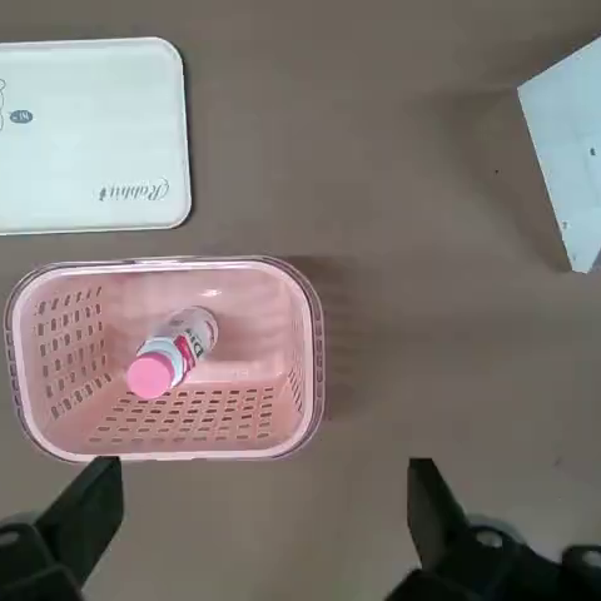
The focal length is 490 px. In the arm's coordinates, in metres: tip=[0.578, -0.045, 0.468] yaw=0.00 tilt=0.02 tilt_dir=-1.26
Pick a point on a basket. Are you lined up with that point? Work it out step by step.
Basket: at (163, 432)
Spot straight below the gripper: (291, 294)
Offset right in the picture ≈ -0.138 m
Offset up in the picture ≈ -0.135 m
Picture right, in the arm's axes = (cos(yaw), sin(yaw)) = (cos(0.00), sin(0.00)) = (1.000, 0.000)
Picture up, in the arm's axes = (-sin(yaw), cos(yaw)) = (0.000, 1.000)
Move = offset right · picture right + offset up · picture up = -0.138 · (1.000, 0.000) + (-0.135) · (0.000, 1.000) = (-0.138, -0.135) m
New position = tip + move = (0.578, -0.045) + (-0.138, -0.135) = (0.440, -0.180) m
Distance to move = √((-0.138)² + (-0.135)²) = 0.193 m
Lined up (within 0.02 m)? 0.193 ≥ 0.02, so no
